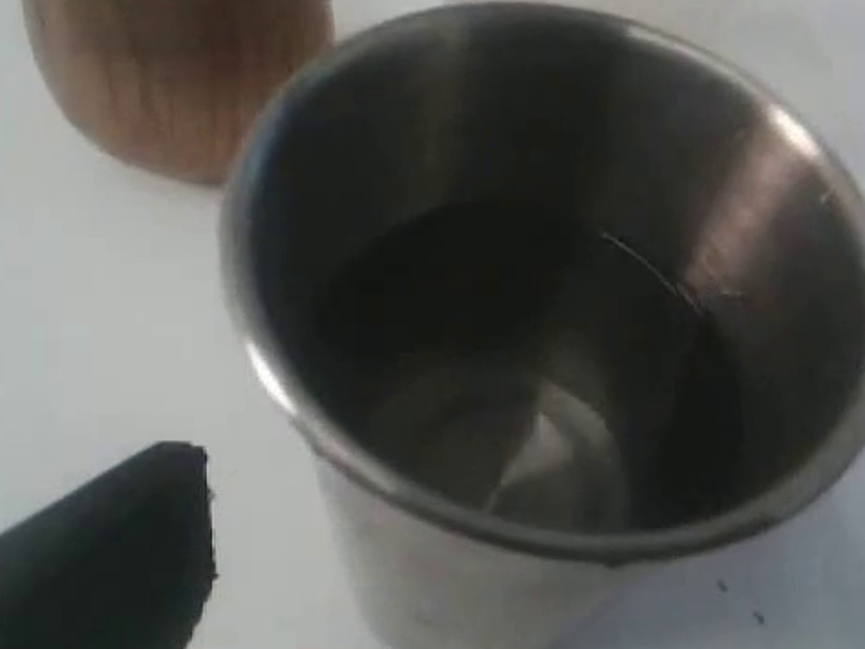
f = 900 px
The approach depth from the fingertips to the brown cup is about 0.12 metres.
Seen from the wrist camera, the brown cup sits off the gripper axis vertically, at 0.05 metres up.
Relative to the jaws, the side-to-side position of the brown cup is 0.10 metres left.
